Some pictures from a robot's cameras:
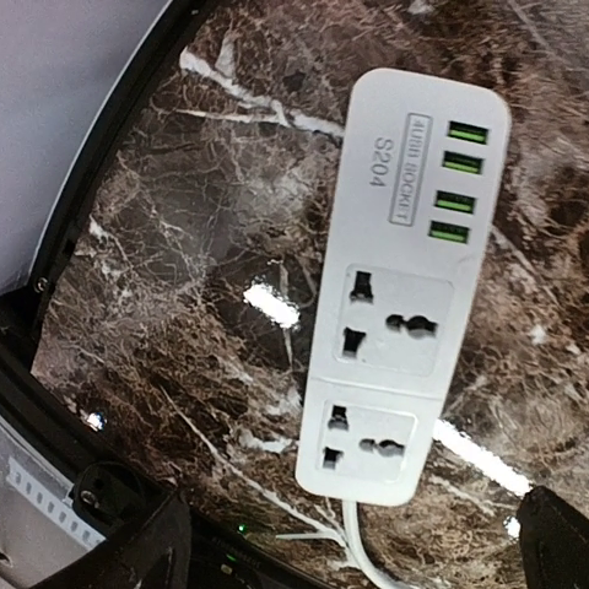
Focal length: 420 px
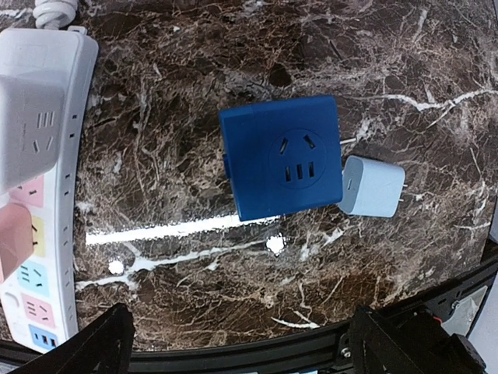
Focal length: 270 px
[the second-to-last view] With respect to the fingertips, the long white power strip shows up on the right side of the frame.
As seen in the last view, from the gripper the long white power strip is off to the left.
